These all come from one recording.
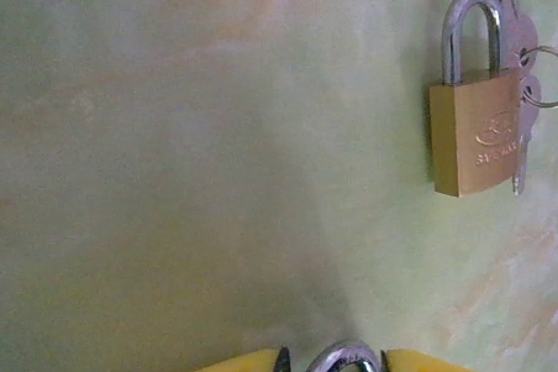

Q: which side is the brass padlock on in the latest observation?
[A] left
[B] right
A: [B] right
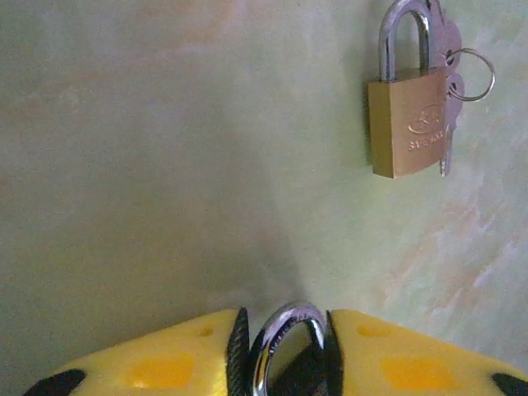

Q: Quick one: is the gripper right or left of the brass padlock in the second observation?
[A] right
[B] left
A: [B] left
